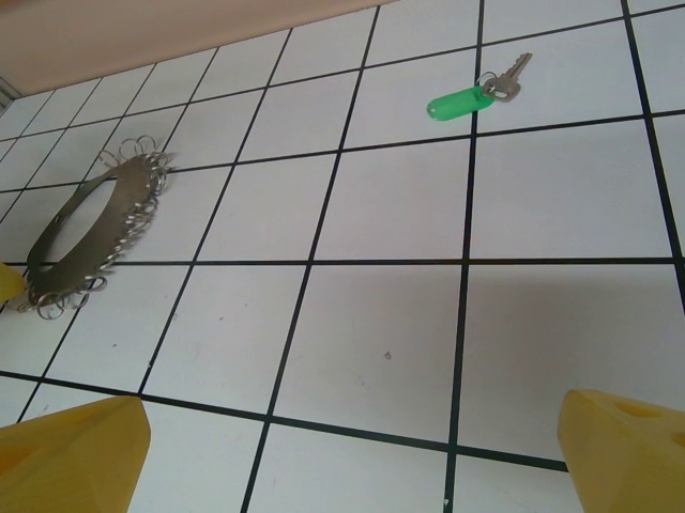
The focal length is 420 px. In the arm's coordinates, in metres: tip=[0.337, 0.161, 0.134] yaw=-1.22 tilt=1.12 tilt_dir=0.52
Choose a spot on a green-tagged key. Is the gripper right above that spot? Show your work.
Green-tagged key: at (500, 88)
Spot straight below the gripper: (445, 491)
Gap right in the image ≈ 0.080 m
Gap up in the image ≈ 0.249 m
Image right, in the arm's axes = (cos(yaw), sin(yaw)) = (cos(-1.22), sin(-1.22)) = (0.344, -0.939)
Image up, in the arm's axes = (-sin(yaw), cos(yaw)) = (0.939, 0.344)
Move = gap right × image right + gap up × image up = 0.080 × (0.344, -0.939) + 0.249 × (0.939, 0.344) = (0.261, 0.011) m
Target = tip + move = (0.337, 0.161) + (0.261, 0.011) = (0.598, 0.172) m
Distance to move = √(0.261² + 0.011²) = 0.261 m
Lined up (within 0.02 m)? 0.261 ≥ 0.02, so no
